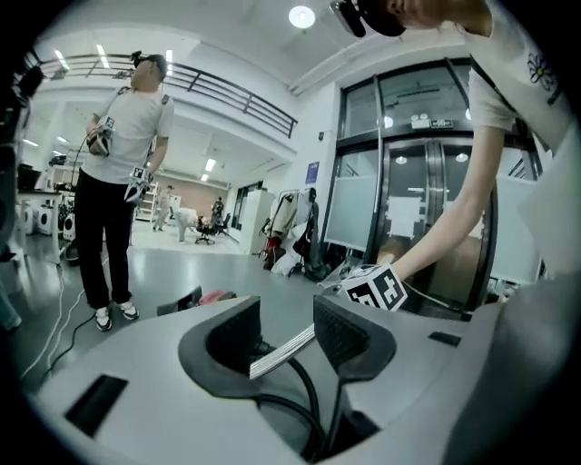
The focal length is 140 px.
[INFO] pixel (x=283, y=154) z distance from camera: 10.4 ft
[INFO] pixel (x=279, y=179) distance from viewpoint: 12.4 ft
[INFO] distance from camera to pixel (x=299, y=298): 5.3 ft
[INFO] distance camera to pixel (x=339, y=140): 8.6 ft
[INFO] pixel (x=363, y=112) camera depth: 7.8 ft
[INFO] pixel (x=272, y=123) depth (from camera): 10.1 ft
